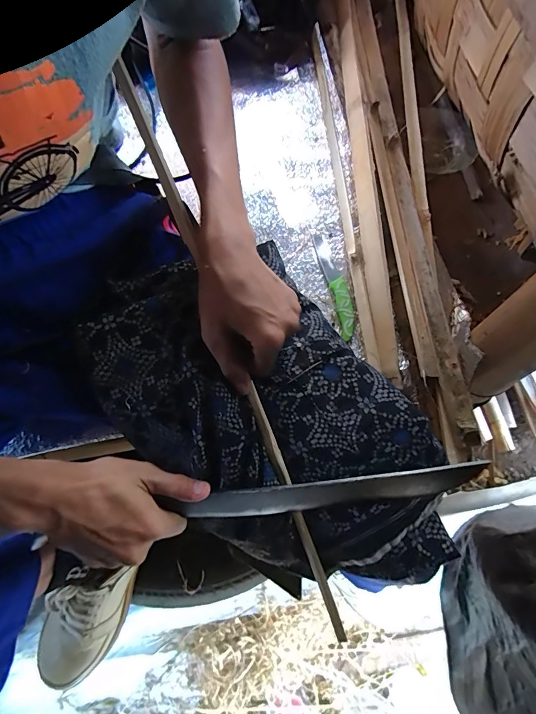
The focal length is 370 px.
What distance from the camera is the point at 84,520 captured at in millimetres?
287

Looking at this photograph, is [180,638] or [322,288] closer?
[322,288]

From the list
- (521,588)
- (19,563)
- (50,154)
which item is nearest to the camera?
(50,154)

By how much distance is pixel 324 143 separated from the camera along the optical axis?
0.617 meters

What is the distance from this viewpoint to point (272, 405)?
13.18 inches

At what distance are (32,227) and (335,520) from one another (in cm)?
36.0

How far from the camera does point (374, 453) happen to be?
0.329m

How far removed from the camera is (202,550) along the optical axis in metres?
0.583

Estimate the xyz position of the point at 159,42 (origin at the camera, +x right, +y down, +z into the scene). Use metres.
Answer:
(-0.098, -0.287, 0.336)

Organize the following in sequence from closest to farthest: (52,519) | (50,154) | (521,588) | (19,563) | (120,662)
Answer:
(50,154), (52,519), (19,563), (521,588), (120,662)

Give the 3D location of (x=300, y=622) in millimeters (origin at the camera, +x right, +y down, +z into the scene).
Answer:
(71, 580, 804)

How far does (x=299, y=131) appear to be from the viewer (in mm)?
627

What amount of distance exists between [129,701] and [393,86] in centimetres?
133.7

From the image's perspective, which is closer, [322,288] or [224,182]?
[224,182]

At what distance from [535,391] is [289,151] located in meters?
0.841

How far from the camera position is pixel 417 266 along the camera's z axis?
51.2cm

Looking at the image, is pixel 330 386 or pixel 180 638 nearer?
pixel 330 386

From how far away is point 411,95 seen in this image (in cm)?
64.6

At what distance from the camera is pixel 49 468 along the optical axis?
0.948 ft

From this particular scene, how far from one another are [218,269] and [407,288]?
0.311 metres

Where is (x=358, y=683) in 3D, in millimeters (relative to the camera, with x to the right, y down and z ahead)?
(198, 717, 811)

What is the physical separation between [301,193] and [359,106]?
17.9 cm

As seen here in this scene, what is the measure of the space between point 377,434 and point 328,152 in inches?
19.45
